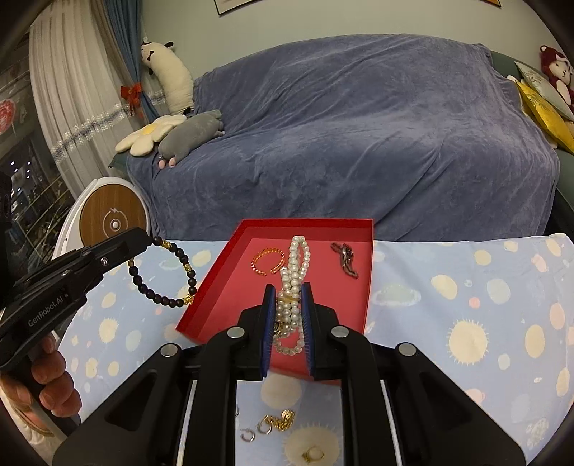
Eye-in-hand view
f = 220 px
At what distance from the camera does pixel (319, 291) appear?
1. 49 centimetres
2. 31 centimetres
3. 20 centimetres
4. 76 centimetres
2

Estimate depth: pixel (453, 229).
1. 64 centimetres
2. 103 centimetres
1

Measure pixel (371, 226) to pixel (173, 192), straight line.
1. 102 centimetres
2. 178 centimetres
1

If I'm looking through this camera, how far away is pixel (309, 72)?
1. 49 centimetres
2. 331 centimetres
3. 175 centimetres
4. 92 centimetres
4

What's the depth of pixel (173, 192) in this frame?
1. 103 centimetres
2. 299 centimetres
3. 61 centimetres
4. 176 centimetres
1

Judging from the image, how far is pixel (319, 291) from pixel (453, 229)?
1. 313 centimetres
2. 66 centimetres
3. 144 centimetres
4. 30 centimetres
2

